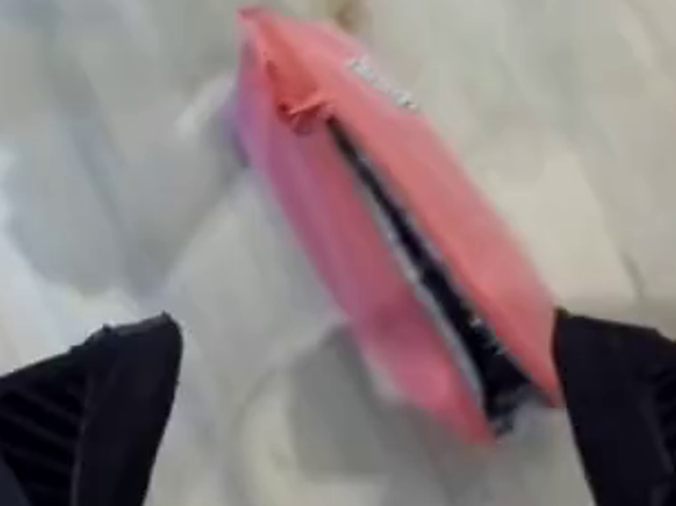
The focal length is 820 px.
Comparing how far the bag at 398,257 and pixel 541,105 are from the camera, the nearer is the bag at 398,257.
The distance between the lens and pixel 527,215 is 42.2 cm.
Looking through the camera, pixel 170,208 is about 44.8 cm away.
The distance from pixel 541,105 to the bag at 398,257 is 13.8 cm.
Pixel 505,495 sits 42.0 cm from the camera.
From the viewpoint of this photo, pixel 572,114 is 42.1 cm away.
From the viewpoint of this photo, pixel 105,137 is 45.4 cm away.
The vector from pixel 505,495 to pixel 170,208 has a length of 23.6 cm.
